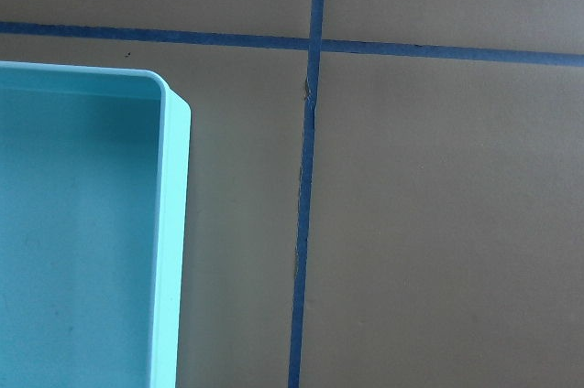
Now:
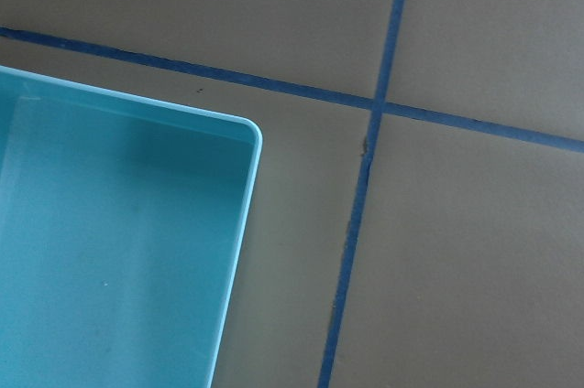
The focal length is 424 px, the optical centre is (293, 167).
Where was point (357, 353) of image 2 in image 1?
[327, 297]
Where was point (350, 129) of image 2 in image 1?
[289, 73]
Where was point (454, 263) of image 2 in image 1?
[412, 194]
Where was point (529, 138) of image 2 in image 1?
[474, 56]
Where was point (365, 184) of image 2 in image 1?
[312, 128]
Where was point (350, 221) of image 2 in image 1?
[302, 168]
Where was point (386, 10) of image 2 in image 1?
out of view
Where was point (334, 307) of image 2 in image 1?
[297, 255]
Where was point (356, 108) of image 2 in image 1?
[292, 50]
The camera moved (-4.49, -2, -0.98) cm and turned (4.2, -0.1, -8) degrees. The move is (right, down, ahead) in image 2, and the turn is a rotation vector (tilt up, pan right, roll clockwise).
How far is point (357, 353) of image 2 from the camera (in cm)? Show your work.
Match in image 1: (327, 297)
Lens distortion: small
Corrected for the turn = (327, 297) rotated by (-4.2, 0.1, 8) degrees = (308, 335)
Disparity in x = 308 - 357 = -49 px
Pixels from centre = 308 - 293 = 15 px
Depth = (focal length * move right - pixels from centre * move ahead) / disparity = (424 * (-4.49) - 15 * (-0.98)) / (-49) = (-1903.76 - (-14.7)) / (-49) = -1889.06 / (-49) = 38.6 cm
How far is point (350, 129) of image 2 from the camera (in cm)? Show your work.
Match in image 1: (289, 73)
Lens distortion: small
Corrected for the turn = (289, 73) rotated by (-4.2, 0.1, 8) degrees = (301, 105)
Disparity in x = 301 - 350 = -49 px
Pixels from centre = 301 - 293 = 8 px
Depth = (focal length * move right - pixels from centre * move ahead) / disparity = (424 * (-4.49) - 8 * (-0.98)) / (-49) = (-1903.76 - (-7.84)) / (-49) = -1895.92 / (-49) = 38.7 cm
